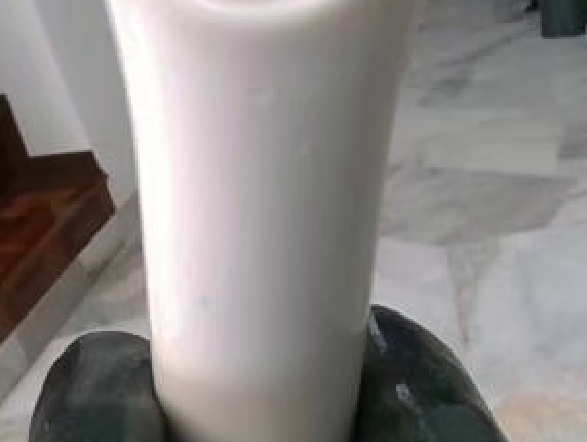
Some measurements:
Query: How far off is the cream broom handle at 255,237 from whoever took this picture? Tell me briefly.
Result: 2.6 inches from the camera.
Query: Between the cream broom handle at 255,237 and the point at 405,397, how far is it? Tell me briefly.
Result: It comes to 1.0 inches.
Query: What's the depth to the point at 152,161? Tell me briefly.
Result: That's 2.8 inches.
